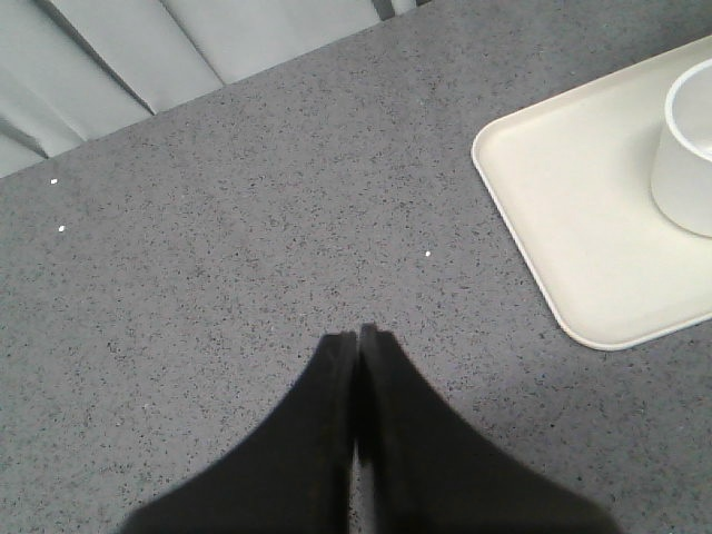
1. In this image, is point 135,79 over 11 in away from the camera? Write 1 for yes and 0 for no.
1
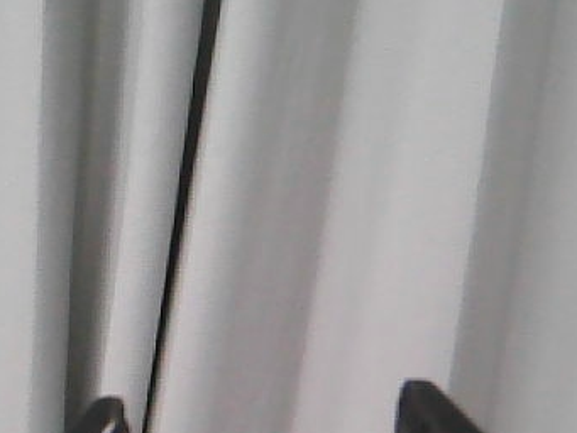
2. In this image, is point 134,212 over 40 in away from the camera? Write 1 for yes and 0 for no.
0
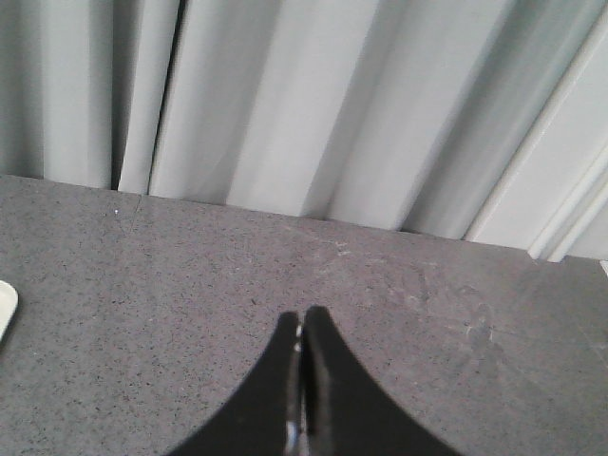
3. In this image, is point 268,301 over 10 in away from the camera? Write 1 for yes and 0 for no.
1
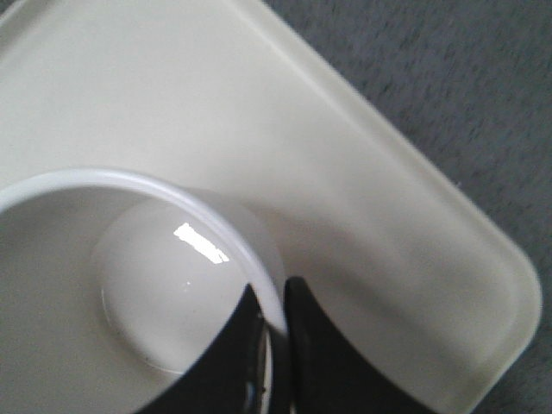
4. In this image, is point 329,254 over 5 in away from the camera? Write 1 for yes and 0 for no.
1
